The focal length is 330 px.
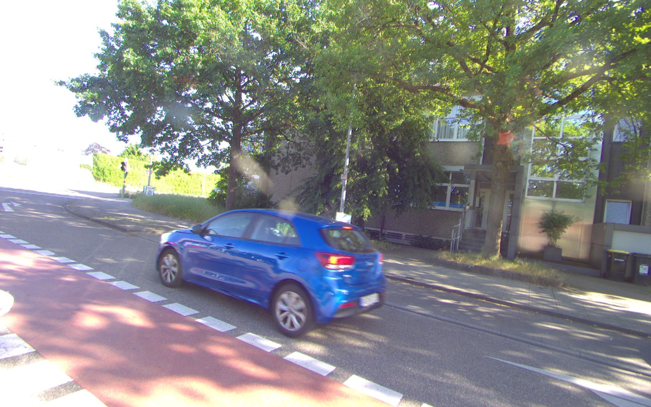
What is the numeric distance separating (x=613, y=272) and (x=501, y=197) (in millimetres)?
5637

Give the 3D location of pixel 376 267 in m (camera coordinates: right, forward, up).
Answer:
(0.59, 3.99, -0.63)

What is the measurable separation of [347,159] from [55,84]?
11398 millimetres

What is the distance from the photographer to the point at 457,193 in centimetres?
2187

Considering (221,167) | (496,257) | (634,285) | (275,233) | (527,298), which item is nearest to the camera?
(275,233)

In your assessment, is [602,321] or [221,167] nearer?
[602,321]

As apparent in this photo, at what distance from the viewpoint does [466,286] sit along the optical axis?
8.20 metres

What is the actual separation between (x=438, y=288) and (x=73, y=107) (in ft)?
49.0

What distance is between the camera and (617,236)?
40.8 feet

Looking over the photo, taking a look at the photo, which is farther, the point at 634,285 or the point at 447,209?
the point at 447,209

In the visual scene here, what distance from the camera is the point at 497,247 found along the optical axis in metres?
10.3

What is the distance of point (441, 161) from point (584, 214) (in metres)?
7.06

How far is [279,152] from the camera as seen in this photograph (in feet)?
69.2

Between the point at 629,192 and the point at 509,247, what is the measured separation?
6.56 metres

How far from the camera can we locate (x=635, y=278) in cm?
1164

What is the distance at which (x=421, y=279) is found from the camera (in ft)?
27.7

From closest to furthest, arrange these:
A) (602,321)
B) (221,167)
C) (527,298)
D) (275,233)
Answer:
(275,233)
(602,321)
(527,298)
(221,167)

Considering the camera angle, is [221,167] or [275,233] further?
[221,167]

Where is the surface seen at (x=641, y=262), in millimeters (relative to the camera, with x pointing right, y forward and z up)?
(10839, 11540, -1660)

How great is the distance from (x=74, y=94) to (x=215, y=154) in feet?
27.3

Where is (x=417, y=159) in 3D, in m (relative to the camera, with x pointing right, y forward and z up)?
(3.97, 14.63, 2.21)

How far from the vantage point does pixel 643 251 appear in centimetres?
1203

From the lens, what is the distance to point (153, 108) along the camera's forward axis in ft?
49.8
